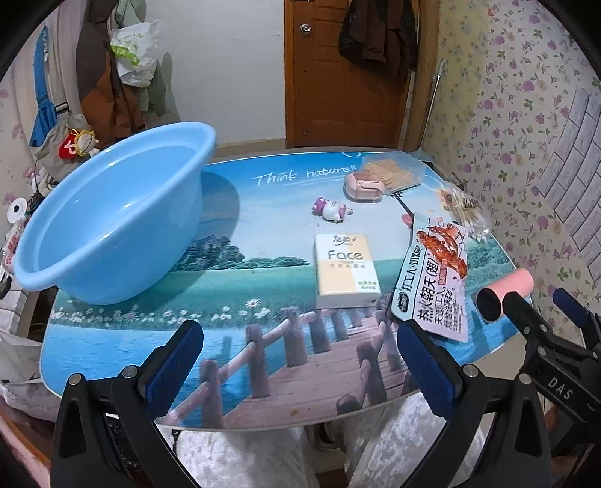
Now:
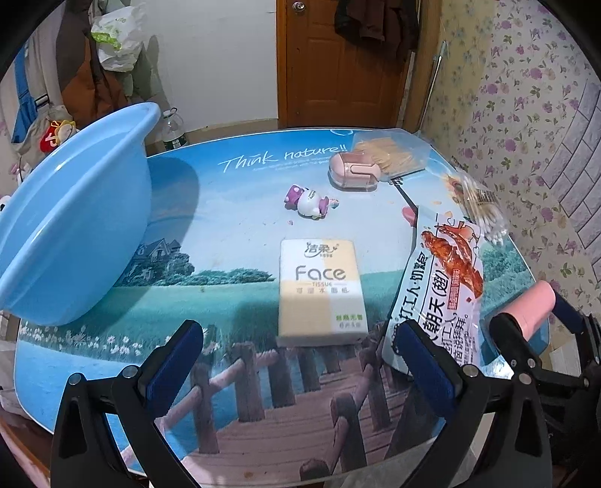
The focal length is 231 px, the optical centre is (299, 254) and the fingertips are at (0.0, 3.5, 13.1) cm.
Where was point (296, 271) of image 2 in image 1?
[328, 253]
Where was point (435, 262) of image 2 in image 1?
[428, 252]
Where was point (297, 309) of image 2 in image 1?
[331, 278]
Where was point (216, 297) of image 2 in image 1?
[265, 276]
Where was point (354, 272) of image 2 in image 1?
[368, 255]
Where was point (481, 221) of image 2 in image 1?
[466, 223]
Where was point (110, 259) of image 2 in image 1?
[171, 249]
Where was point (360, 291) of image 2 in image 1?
[373, 267]
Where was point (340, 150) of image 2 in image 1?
[351, 170]
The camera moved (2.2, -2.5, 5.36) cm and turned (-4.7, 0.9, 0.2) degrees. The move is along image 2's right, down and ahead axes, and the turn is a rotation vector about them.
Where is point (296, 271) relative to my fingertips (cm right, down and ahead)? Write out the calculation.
Same point in image 1: (328, 253)
Lens distortion: small
With the camera's turn undone = (328, 253) rotated by (4.7, -0.9, -0.2) degrees = (324, 234)
Shift in y = 234 - 271 = -37 px
Pixels from centre = 234 - 254 = -20 px
Depth = (focal length * move down - pixels from centre * move ahead) / shift = (231 * (-2.5) - (-20) * 5.36) / (-37) = (-577.5 - (-107.2)) / (-37) = -470.3 / (-37) = 12.7 cm
Right of the camera = (x - centre x) * depth / focal length = (296 - 299) * 12.7 / 231 = -0.2 cm
Down from the camera = (y - centre y) * depth / focal length = (271 - 254) * 12.7 / 231 = 0.9 cm
From the fingertips = (right, down, depth) - fingertips = (-0.2, 0.9, 12.7) - (0.0, 3.5, 13.1) = (-0.2, -2.6, -0.4) cm
Between the fingers? no
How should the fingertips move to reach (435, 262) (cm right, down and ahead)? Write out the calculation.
Same point in image 1: (428, 252)
Lens distortion: noticeable, but triangulation still works here
With the camera's turn undone = (428, 252) rotated by (4.7, -0.9, -0.2) degrees = (424, 233)
Shift in y = 233 - 262 = -29 px
Pixels from centre = 233 - 254 = -21 px
Depth = (focal length * move down - pixels from centre * move ahead) / shift = (231 * (-2.5) - (-21) * 5.36) / (-29) = (-577.5 - (-112.56)) / (-29) = -464.94 / (-29) = 16.0 cm
Right of the camera ~ 10.7 cm
Down from the camera ~ 0.7 cm
From the fingertips = (right, down, depth) - fingertips = (10.7, 0.7, 16.0) - (0.0, 3.5, 13.1) = (10.7, -2.8, 2.9) cm
Between the fingers? no
